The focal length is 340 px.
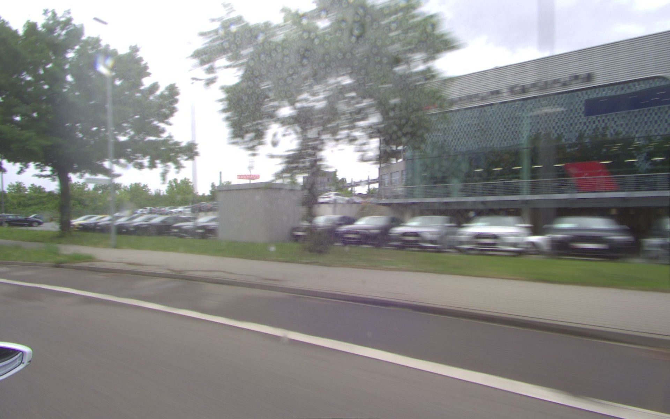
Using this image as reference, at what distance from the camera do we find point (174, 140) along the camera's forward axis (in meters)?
27.3

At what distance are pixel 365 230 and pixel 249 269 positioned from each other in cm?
558

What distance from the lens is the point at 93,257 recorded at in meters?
12.0

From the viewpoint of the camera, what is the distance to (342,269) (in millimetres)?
8892

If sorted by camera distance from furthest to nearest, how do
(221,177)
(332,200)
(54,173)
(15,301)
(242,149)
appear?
(221,177), (332,200), (54,173), (242,149), (15,301)

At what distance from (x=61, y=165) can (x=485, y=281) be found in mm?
26310

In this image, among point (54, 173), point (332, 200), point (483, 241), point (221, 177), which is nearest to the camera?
point (483, 241)

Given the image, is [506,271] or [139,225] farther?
[139,225]

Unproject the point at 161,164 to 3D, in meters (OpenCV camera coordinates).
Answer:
(-11.88, -3.38, 23.37)

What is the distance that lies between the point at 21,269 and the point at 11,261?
2424mm

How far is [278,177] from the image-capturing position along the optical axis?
465 inches

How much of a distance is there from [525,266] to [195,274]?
806 cm

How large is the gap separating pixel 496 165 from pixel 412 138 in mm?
34236

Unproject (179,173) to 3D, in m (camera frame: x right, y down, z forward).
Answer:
(-11.07, -2.87, 24.31)

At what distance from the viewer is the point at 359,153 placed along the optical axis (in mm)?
11826

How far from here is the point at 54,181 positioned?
2238 cm

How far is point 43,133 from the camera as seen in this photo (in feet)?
63.8

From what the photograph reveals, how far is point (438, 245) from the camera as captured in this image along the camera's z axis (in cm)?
1220

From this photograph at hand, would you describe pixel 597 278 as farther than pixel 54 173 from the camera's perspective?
No

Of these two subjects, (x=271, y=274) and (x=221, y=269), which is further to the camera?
(x=221, y=269)

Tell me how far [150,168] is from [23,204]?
73.4 meters

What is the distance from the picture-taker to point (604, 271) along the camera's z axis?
284 inches

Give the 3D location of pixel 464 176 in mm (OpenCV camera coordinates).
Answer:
(28531, -8433, 75773)
